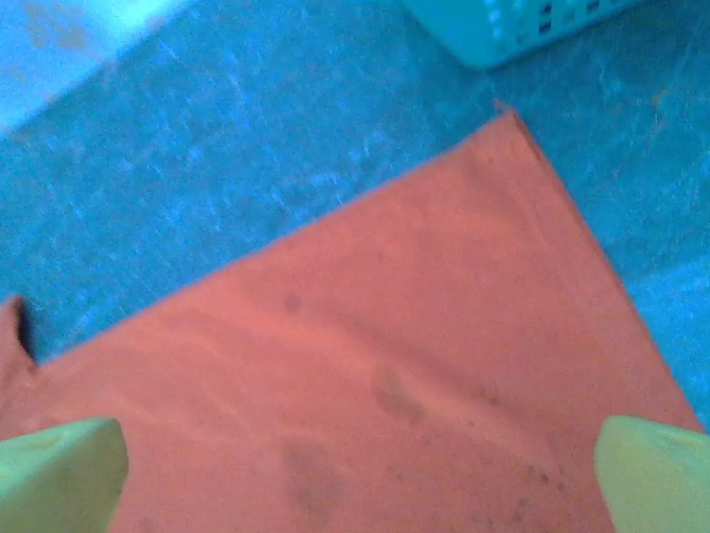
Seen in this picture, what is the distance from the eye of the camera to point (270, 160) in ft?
0.99

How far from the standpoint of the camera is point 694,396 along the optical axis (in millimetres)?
174

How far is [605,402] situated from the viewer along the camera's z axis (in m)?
0.19

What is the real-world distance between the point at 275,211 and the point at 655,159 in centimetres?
19.9

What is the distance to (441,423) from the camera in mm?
211

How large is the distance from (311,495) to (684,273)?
192 millimetres

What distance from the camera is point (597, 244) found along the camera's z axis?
203 mm

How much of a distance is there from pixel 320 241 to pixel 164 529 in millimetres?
182

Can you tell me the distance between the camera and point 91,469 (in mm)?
84

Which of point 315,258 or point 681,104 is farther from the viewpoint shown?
point 315,258

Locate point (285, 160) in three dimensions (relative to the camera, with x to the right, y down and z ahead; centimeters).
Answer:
(-4.4, -6.6, 29.5)

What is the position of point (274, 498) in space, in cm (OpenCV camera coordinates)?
(-4.1, 11.7, 23.7)

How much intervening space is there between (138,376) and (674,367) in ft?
0.95

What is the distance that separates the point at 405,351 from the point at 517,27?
15.9 cm

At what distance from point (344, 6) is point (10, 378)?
366 millimetres

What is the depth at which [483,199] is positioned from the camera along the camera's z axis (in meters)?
0.23

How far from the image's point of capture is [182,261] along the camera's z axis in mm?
311

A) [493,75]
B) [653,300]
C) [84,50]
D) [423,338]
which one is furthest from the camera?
[84,50]

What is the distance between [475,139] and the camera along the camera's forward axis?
241mm

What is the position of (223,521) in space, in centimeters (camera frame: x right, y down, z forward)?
(-6.9, 13.3, 24.6)

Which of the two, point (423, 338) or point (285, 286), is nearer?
point (423, 338)

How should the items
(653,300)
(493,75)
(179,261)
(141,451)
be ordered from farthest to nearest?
(179,261) > (141,451) > (493,75) > (653,300)

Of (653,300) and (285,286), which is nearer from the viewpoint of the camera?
(653,300)
